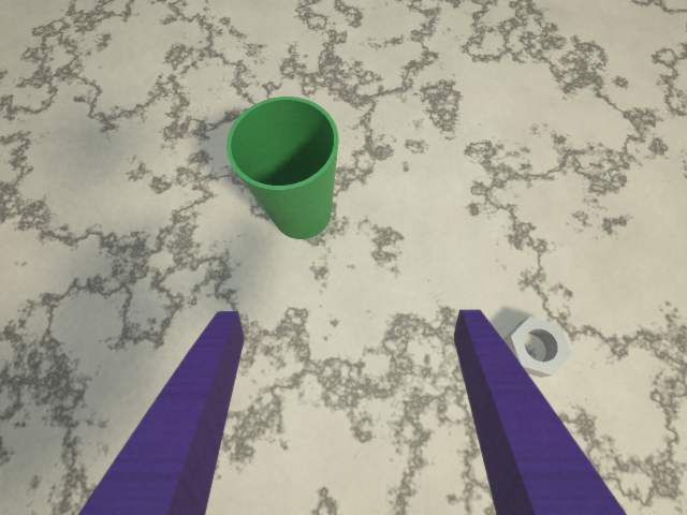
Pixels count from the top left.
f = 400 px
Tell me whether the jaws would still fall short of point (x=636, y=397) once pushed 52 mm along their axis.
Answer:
yes
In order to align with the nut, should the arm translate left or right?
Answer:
right
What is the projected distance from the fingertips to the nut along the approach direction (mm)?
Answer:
109 mm
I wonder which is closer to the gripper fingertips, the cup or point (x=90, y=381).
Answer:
the cup
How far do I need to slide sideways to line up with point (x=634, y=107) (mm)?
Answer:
right: 285 mm
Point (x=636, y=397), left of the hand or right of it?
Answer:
right
